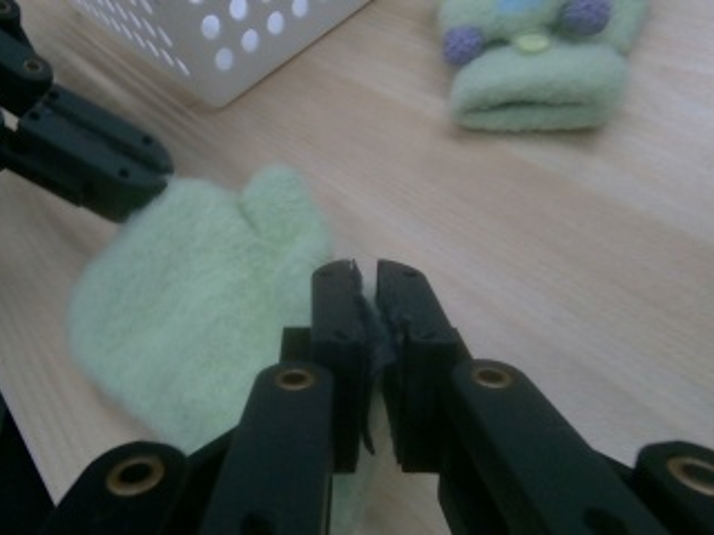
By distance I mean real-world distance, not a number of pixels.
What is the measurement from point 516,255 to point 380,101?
3.69 inches

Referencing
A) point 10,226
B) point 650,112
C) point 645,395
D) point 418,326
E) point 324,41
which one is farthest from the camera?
point 324,41

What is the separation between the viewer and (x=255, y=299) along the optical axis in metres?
0.127

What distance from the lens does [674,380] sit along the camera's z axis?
0.429 feet

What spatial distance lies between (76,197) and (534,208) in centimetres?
14.5

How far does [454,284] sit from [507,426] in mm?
97

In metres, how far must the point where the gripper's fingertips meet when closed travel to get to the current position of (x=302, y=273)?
0.029

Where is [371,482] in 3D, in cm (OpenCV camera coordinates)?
(0.3, 5.2, 11.9)

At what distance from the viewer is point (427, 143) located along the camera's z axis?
0.191 m

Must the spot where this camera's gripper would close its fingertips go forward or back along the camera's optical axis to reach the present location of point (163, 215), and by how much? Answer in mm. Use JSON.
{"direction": "forward", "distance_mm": 28}

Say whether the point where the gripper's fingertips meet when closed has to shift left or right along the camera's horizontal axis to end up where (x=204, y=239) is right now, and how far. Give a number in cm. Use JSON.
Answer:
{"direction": "left", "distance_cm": 4.5}

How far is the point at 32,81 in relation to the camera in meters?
0.134

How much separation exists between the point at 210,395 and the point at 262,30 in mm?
172

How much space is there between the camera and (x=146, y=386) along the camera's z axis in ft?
0.412

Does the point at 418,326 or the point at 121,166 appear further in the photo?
the point at 121,166

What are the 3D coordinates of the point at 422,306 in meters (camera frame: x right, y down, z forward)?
(0.011, 0.007, 0.085)

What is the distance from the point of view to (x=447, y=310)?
5.96 inches

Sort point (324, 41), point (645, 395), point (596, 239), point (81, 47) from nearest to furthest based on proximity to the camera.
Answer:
point (645, 395)
point (596, 239)
point (324, 41)
point (81, 47)

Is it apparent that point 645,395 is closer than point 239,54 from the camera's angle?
Yes

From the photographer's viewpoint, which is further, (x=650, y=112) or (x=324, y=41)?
(x=324, y=41)

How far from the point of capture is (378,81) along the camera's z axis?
21.7cm

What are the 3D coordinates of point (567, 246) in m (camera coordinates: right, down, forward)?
(0.065, -0.007, 0.157)

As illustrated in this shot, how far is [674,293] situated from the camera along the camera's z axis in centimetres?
14.3

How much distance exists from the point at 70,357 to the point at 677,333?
0.191 meters

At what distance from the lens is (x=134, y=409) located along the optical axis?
12.8 cm

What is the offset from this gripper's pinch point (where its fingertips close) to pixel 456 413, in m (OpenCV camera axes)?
(0.014, 0.013, -0.045)

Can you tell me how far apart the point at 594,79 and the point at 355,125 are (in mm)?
88
